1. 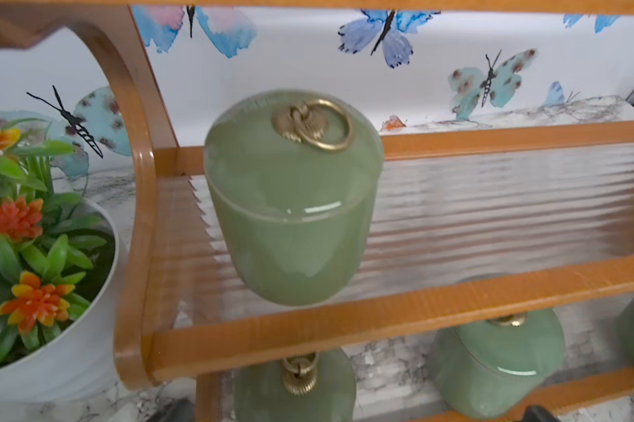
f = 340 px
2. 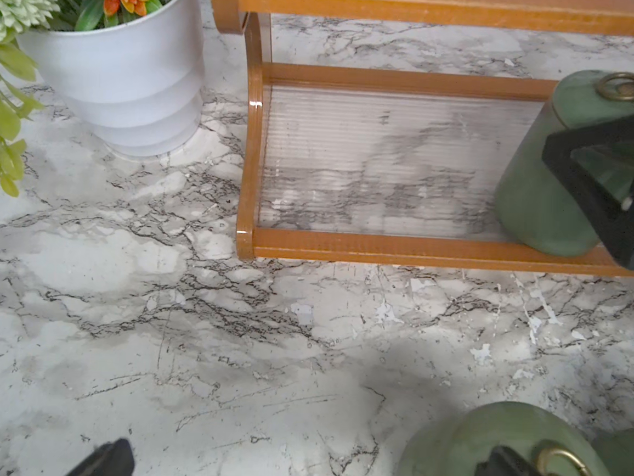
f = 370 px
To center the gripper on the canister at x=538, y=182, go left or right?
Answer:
right
